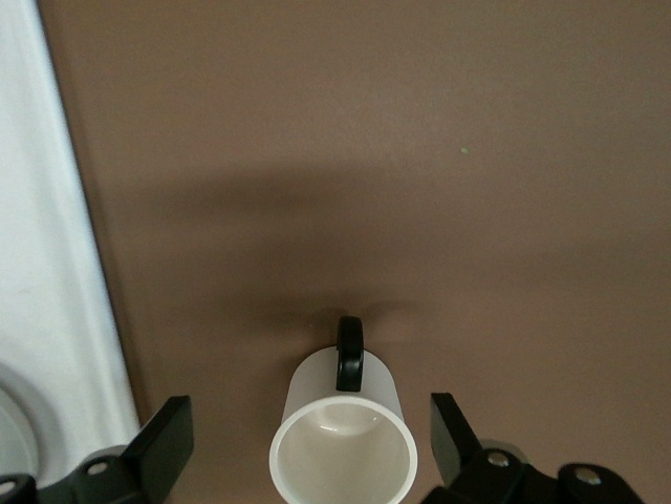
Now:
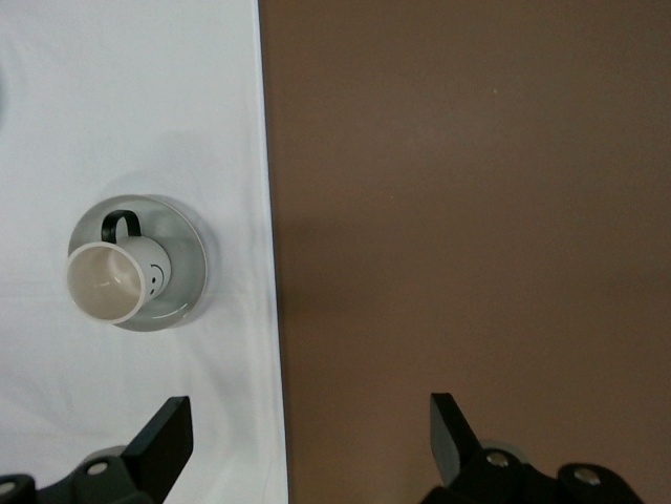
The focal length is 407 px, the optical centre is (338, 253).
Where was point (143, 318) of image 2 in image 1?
out of view
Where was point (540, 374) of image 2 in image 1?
out of view
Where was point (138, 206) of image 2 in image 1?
out of view
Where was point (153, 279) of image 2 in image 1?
out of view
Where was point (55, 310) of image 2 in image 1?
out of view
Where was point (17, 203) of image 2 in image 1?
out of view
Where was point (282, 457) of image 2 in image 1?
out of view
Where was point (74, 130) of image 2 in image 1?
out of view
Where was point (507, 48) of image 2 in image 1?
[471, 91]
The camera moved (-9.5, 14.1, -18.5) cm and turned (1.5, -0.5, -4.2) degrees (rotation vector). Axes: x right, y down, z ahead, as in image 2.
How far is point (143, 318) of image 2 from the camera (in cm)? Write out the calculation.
In image 1: out of view, so can't triangulate
Depth by eye ~ 54.9 cm
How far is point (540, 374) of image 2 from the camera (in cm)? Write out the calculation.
In image 1: out of view, so can't triangulate
Depth by eye ~ 55.6 cm
